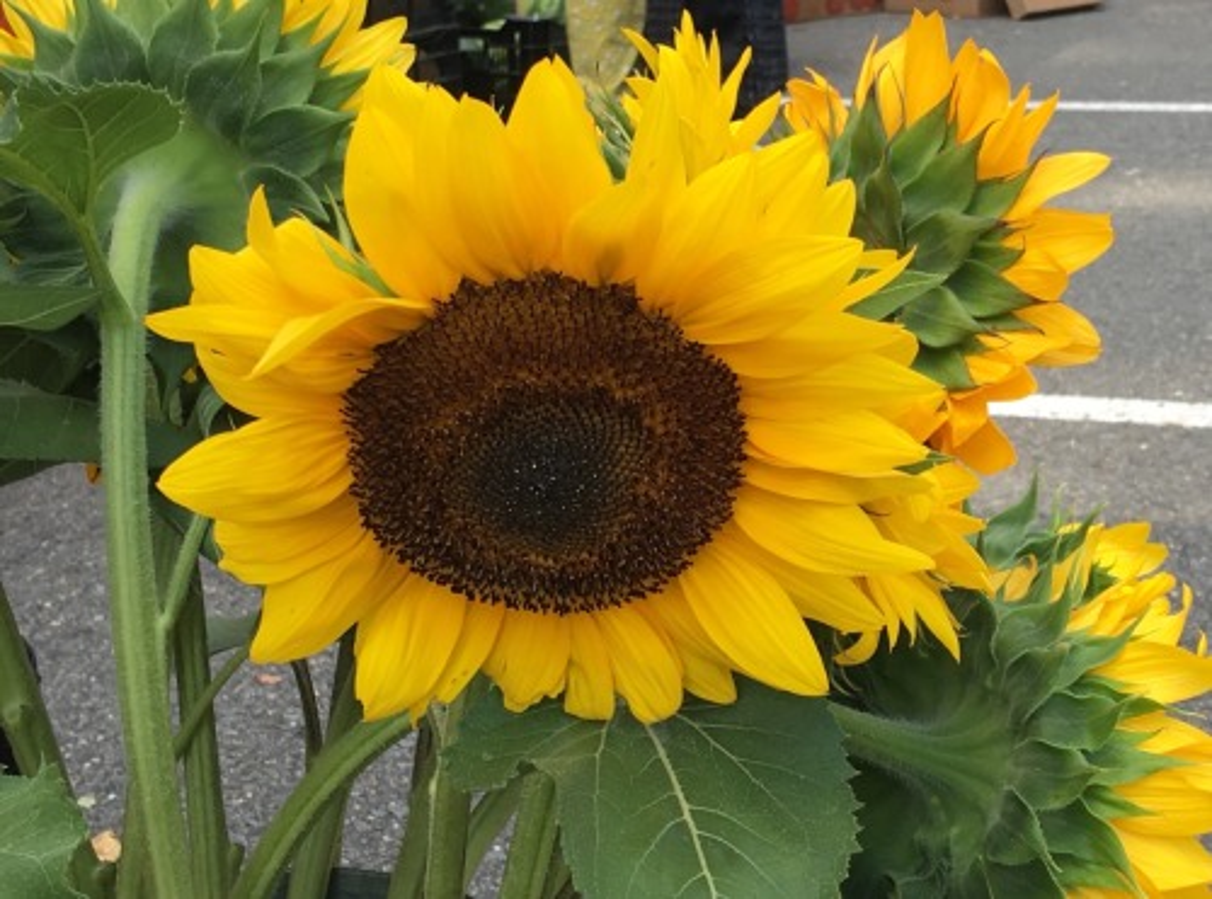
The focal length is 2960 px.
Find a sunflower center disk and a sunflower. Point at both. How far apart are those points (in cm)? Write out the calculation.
Sunflower center disk: at (544, 444), depth ≈ 74.5 cm
Sunflower: at (551, 410), depth ≈ 73.9 cm
Difference across the image ≈ 0.9 cm
Depth difference = 74.5 - 73.9 = 0.6 cm
Distance = √(difference across the image² + depth difference²) = √(0.9² + 0.6²) = 1.1 cm
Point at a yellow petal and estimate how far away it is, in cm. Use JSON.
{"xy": [263, 471], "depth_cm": 71.5}
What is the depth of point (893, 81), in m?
0.835
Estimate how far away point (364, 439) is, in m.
0.728
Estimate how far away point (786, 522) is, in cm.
72.2
